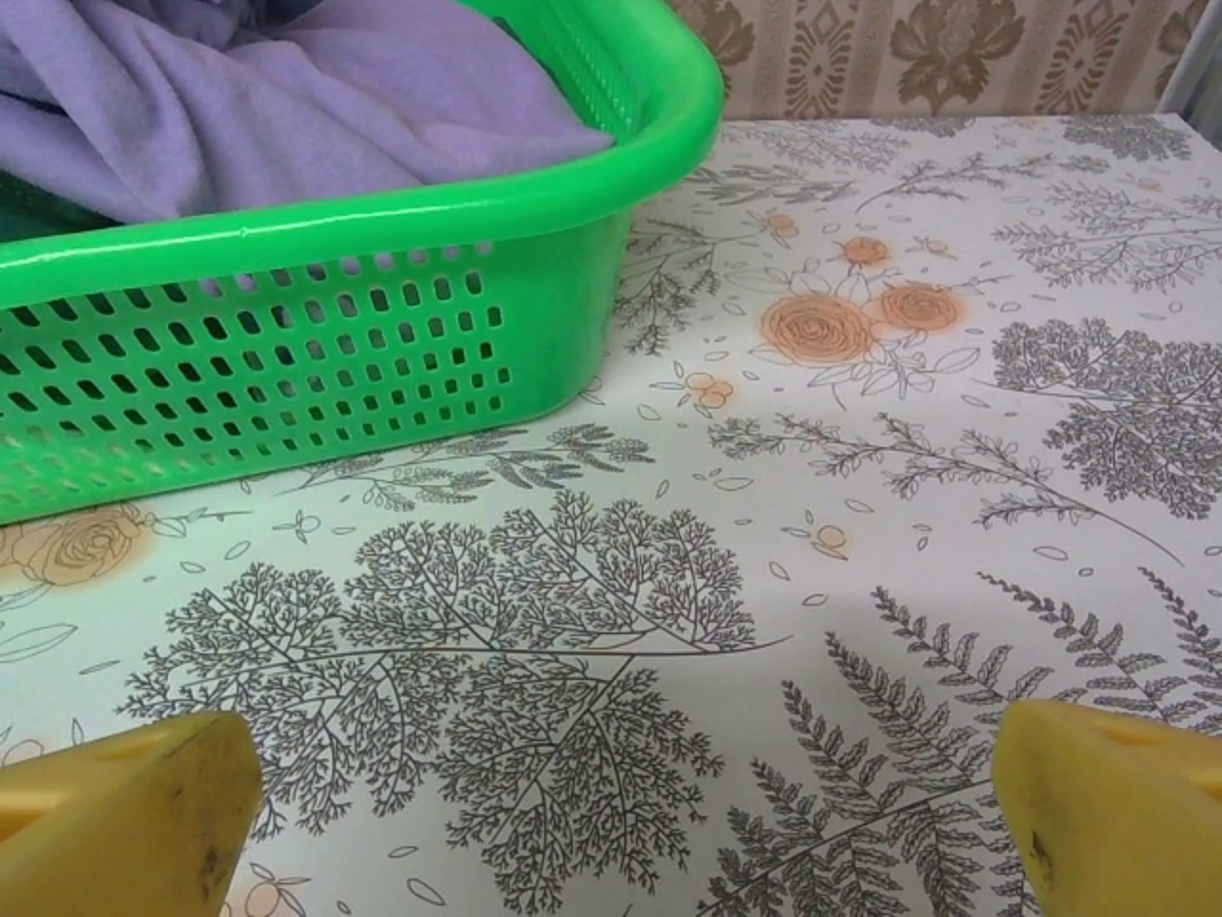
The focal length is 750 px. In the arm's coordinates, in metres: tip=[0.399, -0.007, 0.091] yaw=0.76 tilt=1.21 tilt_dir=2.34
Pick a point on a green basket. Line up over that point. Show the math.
Green basket: pixel (231, 344)
Spot straight below the gripper: (635, 901)
Gap right in the picture ≈ -0.092 m
Gap up in the picture ≈ 0.104 m
Picture right, in the arm's axes = (cos(yaw), sin(yaw)) = (cos(0.76), sin(0.76)) = (0.725, 0.689)
Picture up, in the arm's axes = (-sin(yaw), cos(yaw)) = (-0.689, 0.725)
Move = gap right × picture right + gap up × picture up = -0.092 × (0.725, 0.689) + 0.104 × (-0.689, 0.725) = (-0.138, 0.012) m
Target = tip + move = (0.399, -0.007) + (-0.138, 0.012) = (0.261, 0.005) m
Length of the move = √((-0.138)² + 0.012²) = 0.139 m
Lined up already (within 0.02 m)? 0.139 ≥ 0.02, so no
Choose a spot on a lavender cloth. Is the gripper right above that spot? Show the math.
Lavender cloth: pixel (197, 113)
Spot straight below the gripper: (635, 901)
Gap right in the picture ≈ -0.095 m
Gap up in the picture ≈ 0.137 m
Picture right, in the arm's axes = (cos(yaw), sin(yaw)) = (cos(0.76), sin(0.76)) = (0.725, 0.689)
Picture up, in the arm's axes = (-sin(yaw), cos(yaw)) = (-0.689, 0.725)
Move = gap right × picture right + gap up × picture up = -0.095 × (0.725, 0.689) + 0.137 × (-0.689, 0.725) = (-0.163, 0.034) m
Target = tip + move = (0.399, -0.007) + (-0.163, 0.034) = (0.236, 0.027) m
Length of the move = √((-0.163)² + 0.034²) = 0.167 m
Lined up (within 0.02 m)? 0.167 ≥ 0.02, so no
